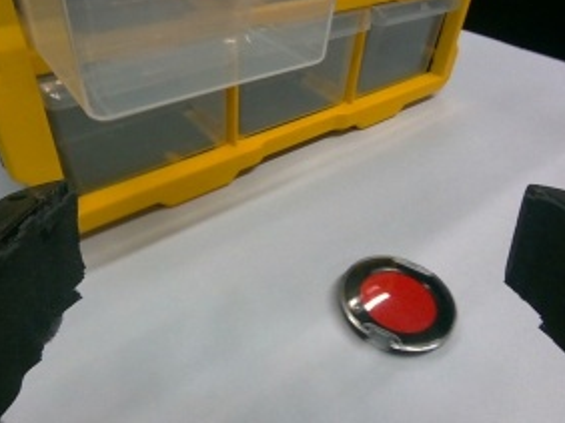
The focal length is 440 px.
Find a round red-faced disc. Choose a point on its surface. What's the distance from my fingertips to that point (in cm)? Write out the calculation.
Where the fingertips would meet: pixel (289, 211), depth ~ 11.4 cm
Round red-faced disc: pixel (397, 301), depth ~ 23.4 cm
Ahead = object depth - fingertip depth = 23.4 - 11.4 = 12.0 cm
Right of the fingertips ~ 6.9 cm
Down from the fingertips ~ 5.7 cm
Total distance = sqrt(ahead**2 + right**2 + down**2) = sqrt(12.0**2 + 6.9**2 + 5.7**2) = 15.0 cm
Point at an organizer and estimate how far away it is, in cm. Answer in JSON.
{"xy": [351, 7], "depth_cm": 31.3}
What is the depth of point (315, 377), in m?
0.21
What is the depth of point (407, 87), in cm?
40.7
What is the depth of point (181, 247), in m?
0.27
